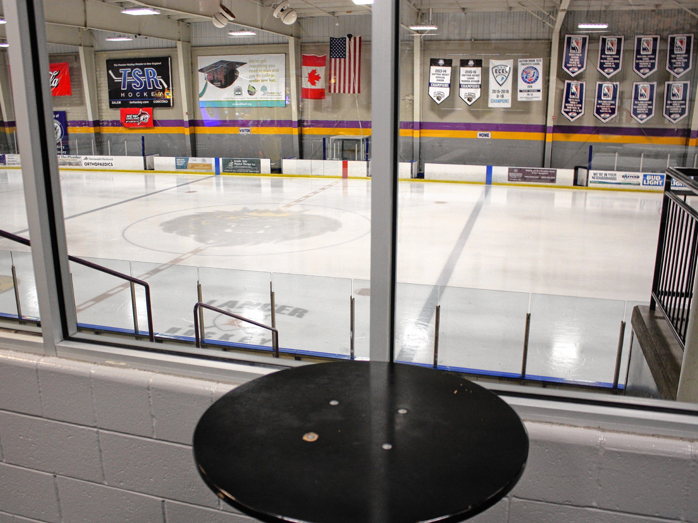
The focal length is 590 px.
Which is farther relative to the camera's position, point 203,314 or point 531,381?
point 203,314

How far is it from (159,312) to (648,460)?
17.4 ft

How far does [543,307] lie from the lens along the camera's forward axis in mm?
4837

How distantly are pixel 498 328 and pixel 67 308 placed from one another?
11.3 feet

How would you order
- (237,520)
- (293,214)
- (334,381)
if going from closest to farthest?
(334,381) < (237,520) < (293,214)

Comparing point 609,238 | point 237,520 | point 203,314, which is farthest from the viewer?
point 609,238

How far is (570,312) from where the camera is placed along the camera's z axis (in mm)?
4989

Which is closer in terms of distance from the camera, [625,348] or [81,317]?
[81,317]

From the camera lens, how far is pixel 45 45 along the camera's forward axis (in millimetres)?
2471

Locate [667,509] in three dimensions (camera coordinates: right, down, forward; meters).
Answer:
(1.03, 0.80, 1.94)

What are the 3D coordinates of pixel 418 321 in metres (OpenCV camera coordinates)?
(0.52, 0.45, 4.40)

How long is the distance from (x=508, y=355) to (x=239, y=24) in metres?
16.3

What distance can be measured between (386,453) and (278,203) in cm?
1366

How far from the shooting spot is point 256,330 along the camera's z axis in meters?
6.34

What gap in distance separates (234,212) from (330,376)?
1221 cm

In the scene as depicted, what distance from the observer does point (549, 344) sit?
487 centimetres

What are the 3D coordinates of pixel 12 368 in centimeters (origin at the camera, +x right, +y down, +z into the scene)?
(-148, 47, 257)

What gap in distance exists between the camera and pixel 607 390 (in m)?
4.67

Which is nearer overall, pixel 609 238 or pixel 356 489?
pixel 356 489

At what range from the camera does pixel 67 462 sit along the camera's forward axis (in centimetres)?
257

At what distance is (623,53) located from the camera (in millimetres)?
17533

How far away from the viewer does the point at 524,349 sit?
4.80 m

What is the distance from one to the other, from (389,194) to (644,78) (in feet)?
62.2
